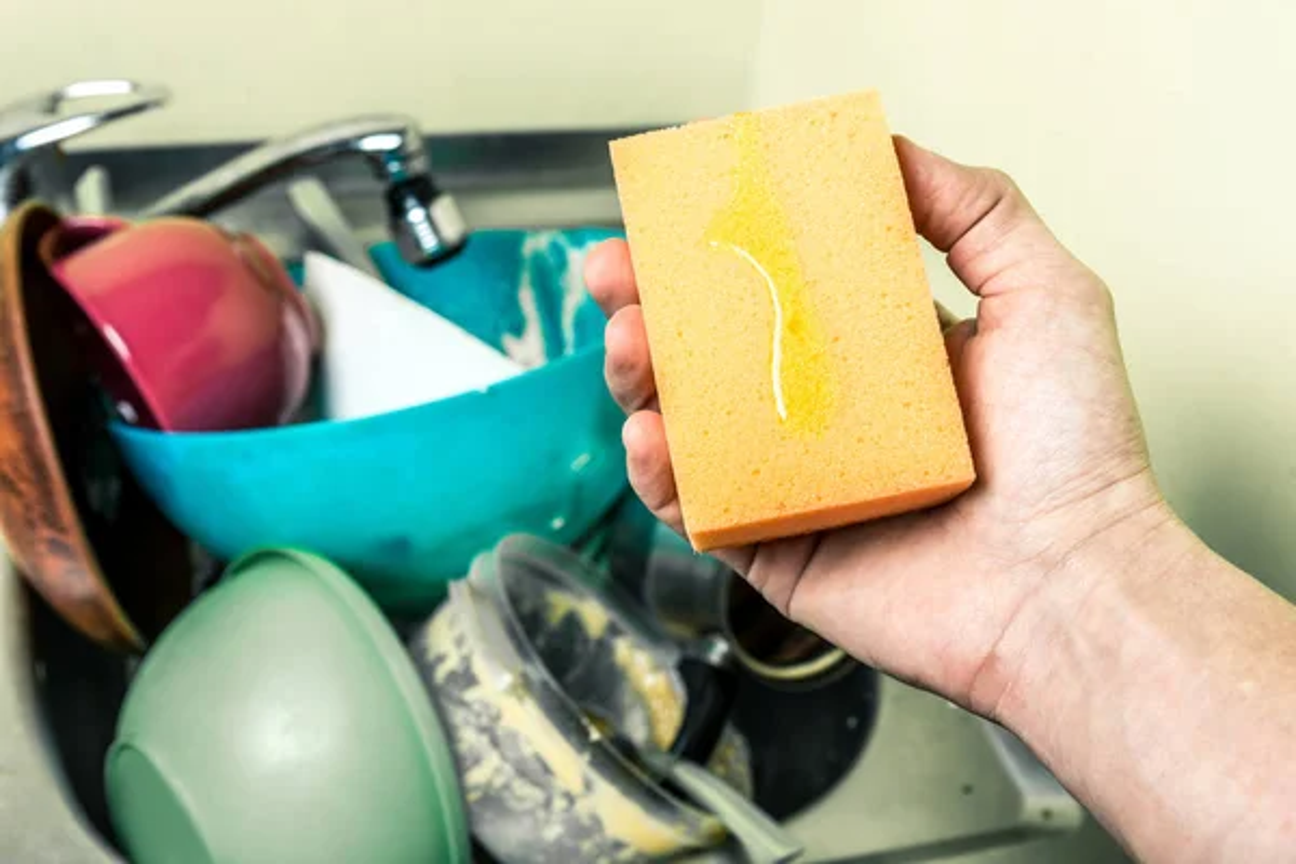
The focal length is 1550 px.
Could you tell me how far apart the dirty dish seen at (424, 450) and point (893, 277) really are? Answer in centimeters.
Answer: 25.5 cm
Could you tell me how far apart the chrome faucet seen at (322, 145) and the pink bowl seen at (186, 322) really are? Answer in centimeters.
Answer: 14.4 cm
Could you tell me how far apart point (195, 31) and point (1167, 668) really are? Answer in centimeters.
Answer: 64.2 cm
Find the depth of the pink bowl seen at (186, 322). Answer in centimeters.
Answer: 76.5 cm
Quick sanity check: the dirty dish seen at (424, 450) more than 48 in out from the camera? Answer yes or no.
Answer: no
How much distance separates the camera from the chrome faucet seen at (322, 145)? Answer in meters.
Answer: 0.853 m
